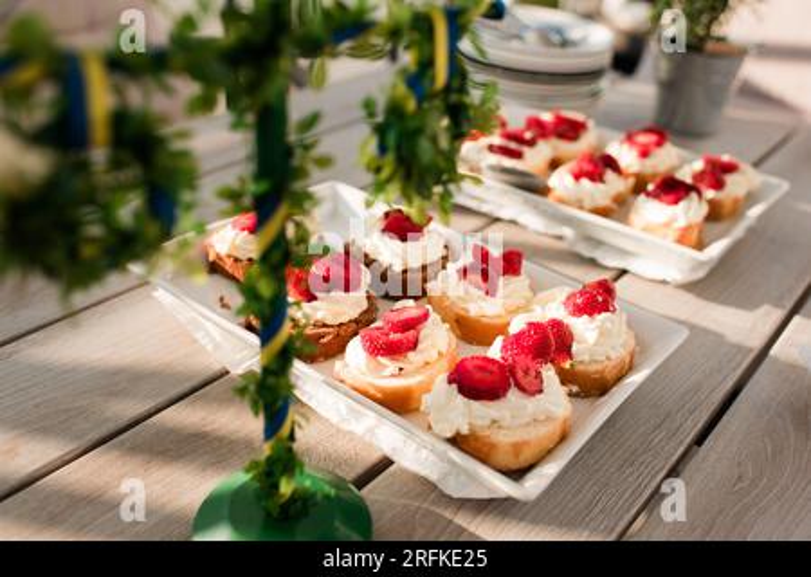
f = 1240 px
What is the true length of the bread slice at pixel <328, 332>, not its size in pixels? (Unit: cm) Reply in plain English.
close to 7.7 centimetres
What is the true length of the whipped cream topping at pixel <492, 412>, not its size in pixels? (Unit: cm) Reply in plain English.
close to 7.9 centimetres
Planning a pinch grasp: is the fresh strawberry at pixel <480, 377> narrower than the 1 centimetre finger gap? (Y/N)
N.
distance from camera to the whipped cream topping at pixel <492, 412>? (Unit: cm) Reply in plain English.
66.9 centimetres.
